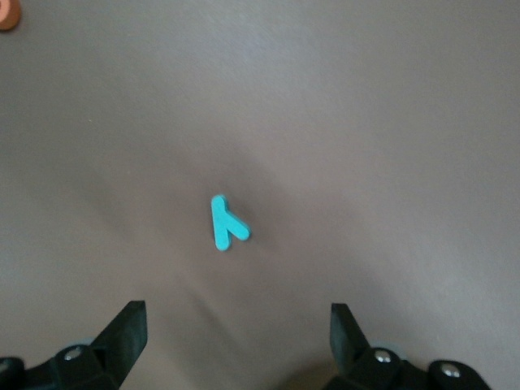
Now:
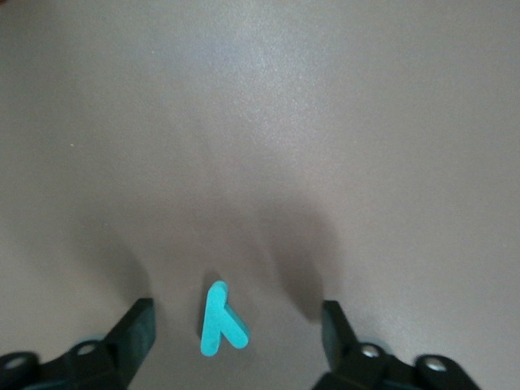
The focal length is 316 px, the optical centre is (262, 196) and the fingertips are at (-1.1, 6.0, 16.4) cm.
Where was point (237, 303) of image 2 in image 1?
[236, 207]
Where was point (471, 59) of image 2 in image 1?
out of view
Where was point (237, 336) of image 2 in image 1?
[239, 230]
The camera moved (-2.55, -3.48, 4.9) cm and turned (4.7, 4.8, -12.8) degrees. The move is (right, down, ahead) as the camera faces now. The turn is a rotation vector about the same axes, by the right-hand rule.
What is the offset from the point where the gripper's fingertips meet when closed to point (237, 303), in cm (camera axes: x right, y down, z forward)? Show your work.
Same point in image 1: (236, 207)
Lens distortion: small
Corrected for the turn = (236, 207) rotated by (-4.7, -4.8, 12.8) degrees = (204, 224)
Disparity in y = 224 − 303 = -79 px
Pixels from centre = 224 − 196 = 28 px
Depth = (focal length × move down − pixels from centre × move ahead) / disparity = (316 × (-3.48) − 28 × 4.9) / (-79) = (-1099.68 − 137.2) / (-79) = -1236.88 / (-79) = 15.7 cm
Right of the camera = (x − centre x) × depth / focal length = (237 − 262) × 15.7 / 316 = -1.2 cm
Down from the camera = (y − centre y) × depth / focal length = (303 − 196) × 15.7 / 316 = 5.3 cm
From the fingertips = (right, down, depth) − fingertips = (-1.2, 5.3, 15.7) − (-1.1, 6.0, 16.4) = (-0.1, -0.7, -0.7) cm
Between the fingers? yes
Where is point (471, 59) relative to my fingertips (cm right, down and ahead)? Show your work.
Same point in image 1: out of view, so can't triangulate
Depth ≈ 15.2 cm
Right of the camera ≈ 10.2 cm
Down from the camera ≈ -6.7 cm
From the fingertips = (right, down, depth) − fingertips = (10.2, -6.7, 15.2) − (-1.1, 6.0, 16.4) = (11.3, -12.7, -1.2) cm
Between the fingers? no
